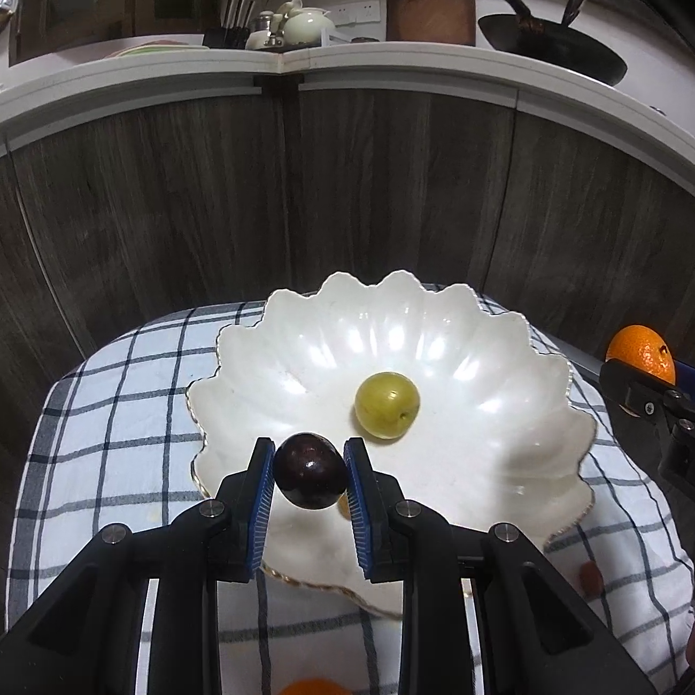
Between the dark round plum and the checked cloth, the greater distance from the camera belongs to the checked cloth.
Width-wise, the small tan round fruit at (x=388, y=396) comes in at 0.047 m.
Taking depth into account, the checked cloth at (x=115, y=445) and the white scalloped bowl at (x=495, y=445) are 0.319 m apart.
